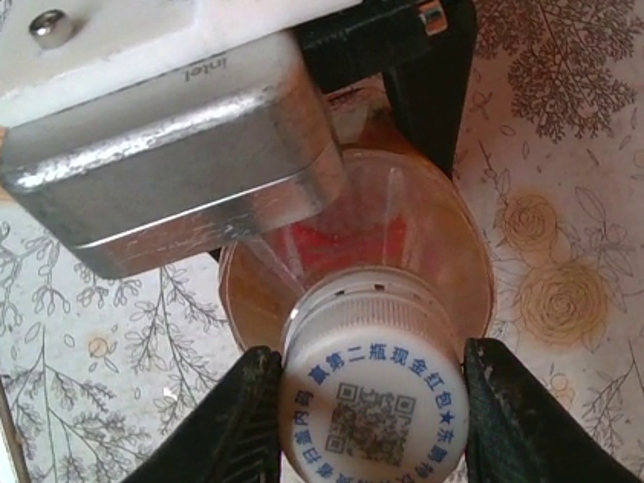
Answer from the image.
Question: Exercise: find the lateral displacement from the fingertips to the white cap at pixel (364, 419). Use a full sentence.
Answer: The off-center distance of the white cap at pixel (364, 419) from the gripper centerline is 0.001 metres to the left.

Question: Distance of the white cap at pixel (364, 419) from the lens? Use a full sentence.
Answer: From the lens, the white cap at pixel (364, 419) is about 0.090 metres away.

